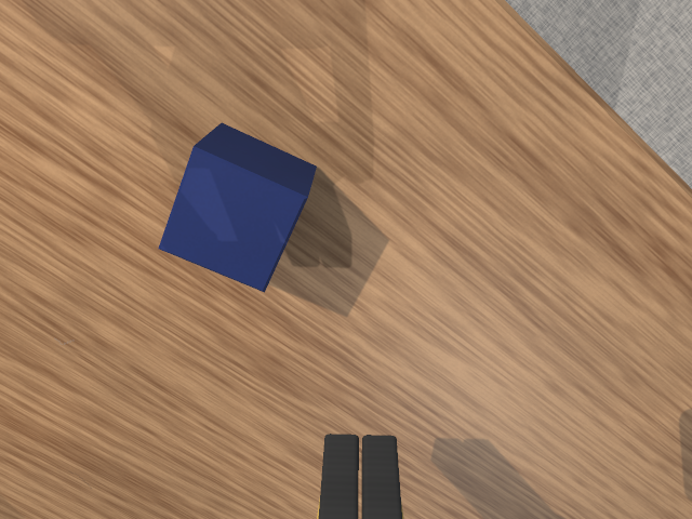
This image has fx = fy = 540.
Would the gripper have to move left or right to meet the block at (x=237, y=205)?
left

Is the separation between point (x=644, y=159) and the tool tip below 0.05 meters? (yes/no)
no

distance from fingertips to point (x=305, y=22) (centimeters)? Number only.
11.7

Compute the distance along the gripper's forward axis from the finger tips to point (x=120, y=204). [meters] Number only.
0.051

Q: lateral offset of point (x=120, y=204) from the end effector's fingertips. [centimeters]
left: 7.6

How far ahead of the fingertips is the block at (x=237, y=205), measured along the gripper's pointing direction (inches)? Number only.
0.8

